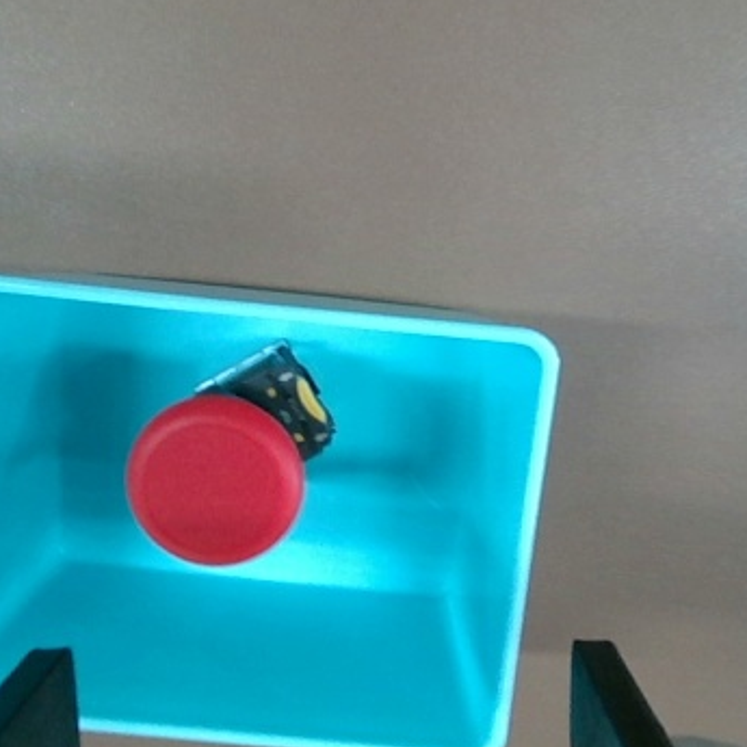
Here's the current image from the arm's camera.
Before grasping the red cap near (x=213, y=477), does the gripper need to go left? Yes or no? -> yes
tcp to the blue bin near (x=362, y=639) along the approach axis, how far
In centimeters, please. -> roughly 9.1 cm
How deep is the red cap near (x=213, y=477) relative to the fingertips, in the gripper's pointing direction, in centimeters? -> roughly 3.0 cm
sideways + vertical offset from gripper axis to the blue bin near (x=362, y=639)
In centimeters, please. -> right 0.4 cm; down 3.6 cm
